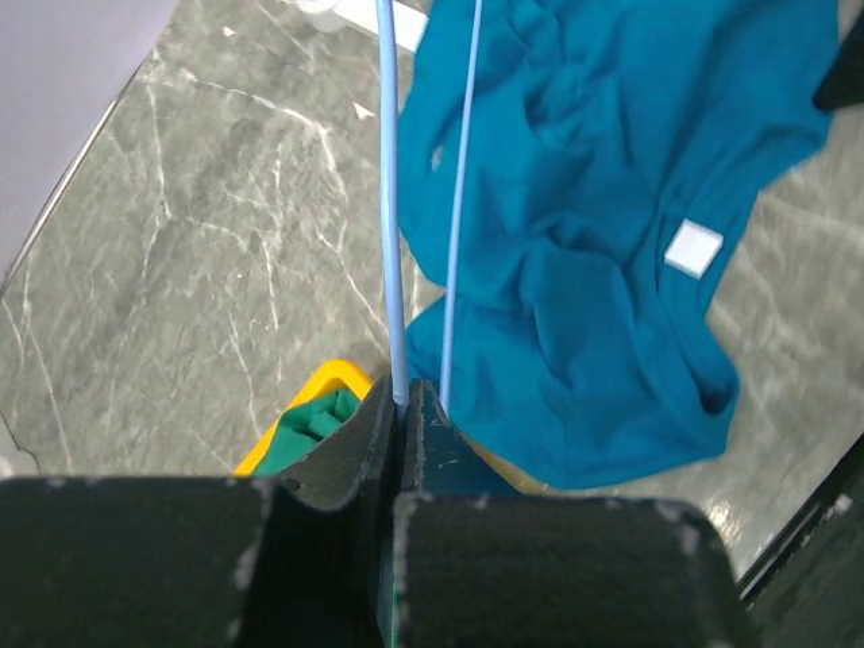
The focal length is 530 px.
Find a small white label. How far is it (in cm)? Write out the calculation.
Position in the image: (694, 246)
Edges: (682, 269), (705, 228)
Apparent size = sqrt((705 - 682)^2 + (269 - 228)^2) = 47 px
Actual size ≈ 2.7 cm
Distance from the camera = focal length * actual size / apparent size = 530 * 2.7 / 47 = 30.4 cm
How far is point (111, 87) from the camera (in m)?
0.576
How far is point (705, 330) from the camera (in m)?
0.312
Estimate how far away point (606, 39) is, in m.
0.326
